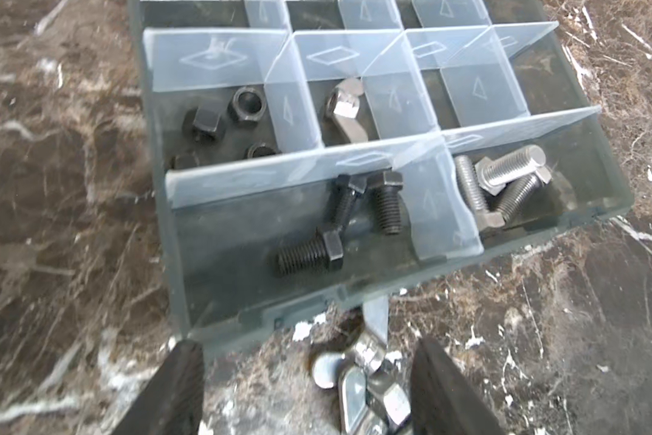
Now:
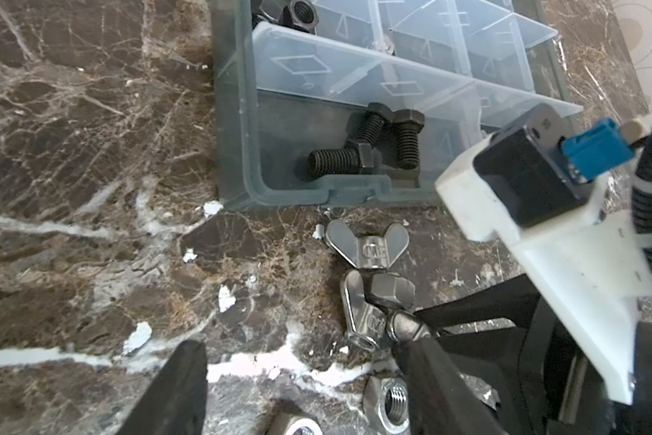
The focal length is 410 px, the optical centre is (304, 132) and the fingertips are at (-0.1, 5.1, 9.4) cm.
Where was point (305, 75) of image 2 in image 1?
[252, 181]
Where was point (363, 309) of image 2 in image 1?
[362, 415]
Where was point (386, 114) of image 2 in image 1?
[356, 185]
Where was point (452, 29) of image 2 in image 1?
[414, 73]
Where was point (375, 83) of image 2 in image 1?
[331, 164]
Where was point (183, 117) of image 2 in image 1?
[136, 255]
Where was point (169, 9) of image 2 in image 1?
[110, 145]
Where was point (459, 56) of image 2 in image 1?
[423, 105]
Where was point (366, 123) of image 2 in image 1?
[336, 199]
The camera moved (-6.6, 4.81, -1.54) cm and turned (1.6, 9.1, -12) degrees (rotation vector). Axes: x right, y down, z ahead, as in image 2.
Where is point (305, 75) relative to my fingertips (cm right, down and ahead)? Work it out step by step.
Same point in image 1: (252, 181)
Lens distortion: small
Corrected for the turn = (252, 181) rotated by (-1.6, -9.1, 12) degrees = (173, 175)
Parallax in x = 173 - 305 = -132 px
Pixels from centre = 173 - 304 = -131 px
Depth = (focal length * move right - pixels from centre * move ahead) / parallax = (410 * (-6.6) - (-131) * (-1.54)) / (-132) = (-2706 - 201.74) / (-132) = -2907.74 / (-132) = 22.0 cm
Right of the camera ~ 0.1 cm
Down from the camera ~ -2.9 cm
From the fingertips = (right, down, depth) - fingertips = (0.1, -2.9, 22.0) - (-0.1, 5.1, 9.4) = (0.2, -8.0, 12.6) cm
Between the fingers? no
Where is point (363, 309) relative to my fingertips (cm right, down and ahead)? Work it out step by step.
Same point in image 1: (362, 415)
Lens distortion: small
Corrected for the turn = (362, 415) rotated by (-1.6, -9.1, 12) degrees = (235, 432)
Parallax in x = 235 - 363 = -128 px
Pixels from centre = 235 - 304 = -69 px
Depth = (focal length * move right - pixels from centre * move ahead) / parallax = (410 * (-6.6) - (-69) * (-1.54)) / (-128) = (-2706 - 106.26) / (-128) = -2812.26 / (-128) = 22.0 cm
Right of the camera ~ 3.2 cm
Down from the camera ~ 8.8 cm
From the fingertips = (right, down, depth) - fingertips = (3.2, 8.8, 22.0) - (-0.1, 5.1, 9.4) = (3.3, 3.7, 12.6) cm
Between the fingers? no
